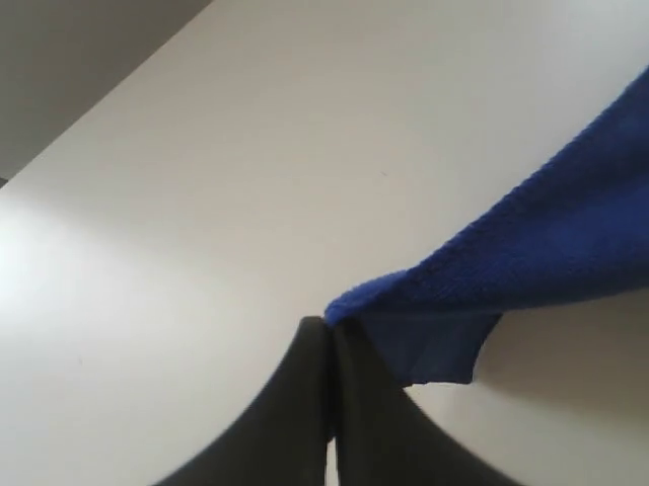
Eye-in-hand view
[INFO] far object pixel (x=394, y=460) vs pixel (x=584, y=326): Pixel (x=584, y=326)
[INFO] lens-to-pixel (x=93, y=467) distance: 470 millimeters
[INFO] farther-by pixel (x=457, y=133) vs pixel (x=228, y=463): 376 millimeters
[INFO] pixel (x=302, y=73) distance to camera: 536 millimeters
